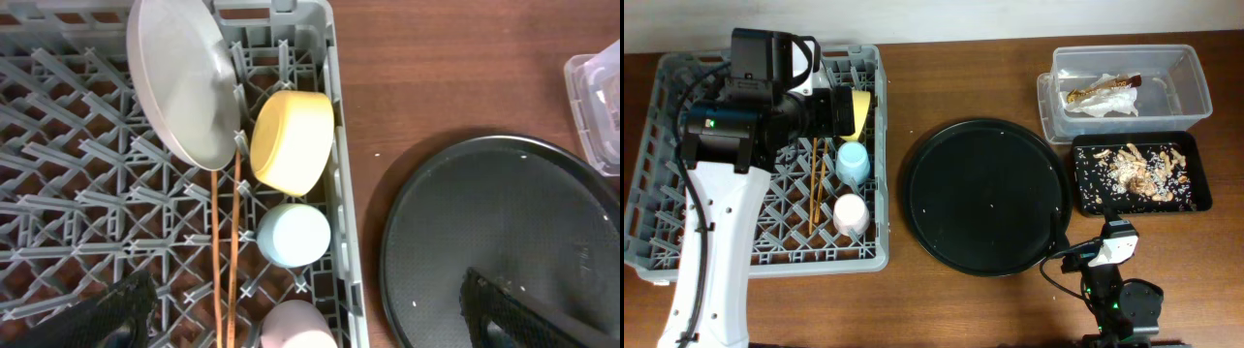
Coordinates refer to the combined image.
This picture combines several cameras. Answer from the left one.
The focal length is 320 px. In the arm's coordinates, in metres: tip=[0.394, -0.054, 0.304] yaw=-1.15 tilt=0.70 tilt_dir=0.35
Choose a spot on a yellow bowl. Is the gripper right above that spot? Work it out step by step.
Yellow bowl: at (293, 140)
Spot straight below the gripper: (295, 261)
Offset right in the image ≈ -0.004 m
Offset up in the image ≈ 0.110 m
Image right, in the arm's axes = (cos(yaw), sin(yaw)) = (cos(-1.15), sin(-1.15)) = (0.408, -0.913)
Image up, in the arm's axes = (-sin(yaw), cos(yaw)) = (0.913, 0.408)
Move = offset right · image right + offset up · image up = -0.004 · (0.408, -0.913) + 0.110 · (0.913, 0.408) = (0.099, 0.049) m
Target = tip + move = (0.394, -0.054) + (0.099, 0.049) = (0.493, -0.005) m
Length of the move = √(0.099² + 0.049²) = 0.110 m
Lined up (within 0.02 m)? 0.110 ≥ 0.02, so no
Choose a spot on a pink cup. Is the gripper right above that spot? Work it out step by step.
Pink cup: at (295, 327)
Spot straight below the gripper: (295, 261)
Offset right in the image ≈ 0.003 m
Offset up in the image ≈ -0.060 m
Image right, in the arm's axes = (cos(yaw), sin(yaw)) = (cos(-1.15), sin(-1.15)) = (0.408, -0.913)
Image up, in the arm's axes = (-sin(yaw), cos(yaw)) = (0.913, 0.408)
Move = offset right · image right + offset up · image up = 0.003 · (0.408, -0.913) + (-0.060) · (0.913, 0.408) = (-0.054, -0.027) m
Target = tip + move = (0.394, -0.054) + (-0.054, -0.027) = (0.340, -0.081) m
Length of the move = √((-0.054)² + (-0.027)²) = 0.060 m
Lined up (within 0.02 m)? 0.060 ≥ 0.02, so no
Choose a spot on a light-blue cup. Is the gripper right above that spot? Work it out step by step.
Light-blue cup: at (293, 233)
Spot straight below the gripper: (295, 261)
Offset right in the image ≈ -0.001 m
Offset up in the image ≈ 0.027 m
Image right, in the arm's axes = (cos(yaw), sin(yaw)) = (cos(-1.15), sin(-1.15)) = (0.408, -0.913)
Image up, in the arm's axes = (-sin(yaw), cos(yaw)) = (0.913, 0.408)
Move = offset right · image right + offset up · image up = -0.001 · (0.408, -0.913) + 0.027 · (0.913, 0.408) = (0.024, 0.012) m
Target = tip + move = (0.394, -0.054) + (0.024, 0.012) = (0.418, -0.042) m
Length of the move = √(0.024² + 0.012²) = 0.027 m
Lined up (within 0.02 m)? 0.027 ≥ 0.02, so no
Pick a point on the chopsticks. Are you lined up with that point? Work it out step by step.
Chopsticks: at (234, 252)
Spot straight below the gripper: (295, 261)
Offset right in the image ≈ -0.069 m
Offset up in the image ≈ 0.007 m
Image right, in the arm's axes = (cos(yaw), sin(yaw)) = (cos(-1.15), sin(-1.15)) = (0.408, -0.913)
Image up, in the arm's axes = (-sin(yaw), cos(yaw)) = (0.913, 0.408)
Move = offset right · image right + offset up · image up = -0.069 · (0.408, -0.913) + 0.007 · (0.913, 0.408) = (-0.022, 0.066) m
Target = tip + move = (0.394, -0.054) + (-0.022, 0.066) = (0.372, 0.012) m
Length of the move = √((-0.022)² + 0.066²) = 0.070 m
Lined up (within 0.02 m)? 0.070 ≥ 0.02, so no
